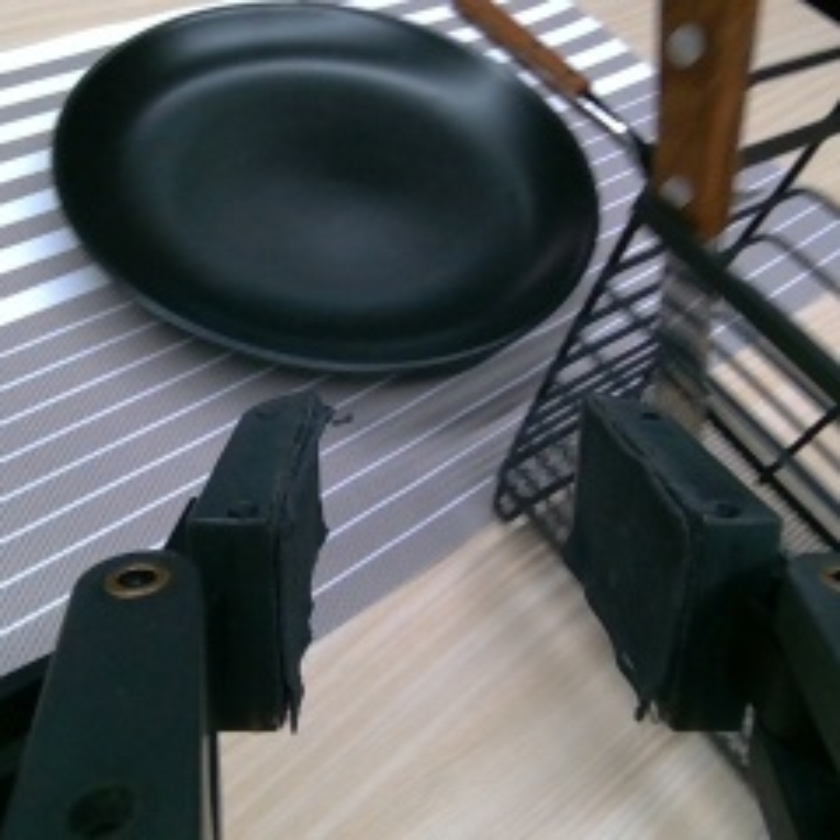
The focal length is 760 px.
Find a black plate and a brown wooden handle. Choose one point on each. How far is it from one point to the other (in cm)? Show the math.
Black plate: pixel (323, 183), depth ≈ 31.6 cm
Brown wooden handle: pixel (705, 43), depth ≈ 11.8 cm
Difference in the image plane ≈ 8.6 cm
Depth difference = 31.6 − 11.8 = 19.8 cm
Distance = √(difference in the image plane² + depth difference²) = √(8.6² + 19.8²) = 21.6 cm
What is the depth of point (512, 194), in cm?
32.2
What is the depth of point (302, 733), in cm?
20.6
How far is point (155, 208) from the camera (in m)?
0.289
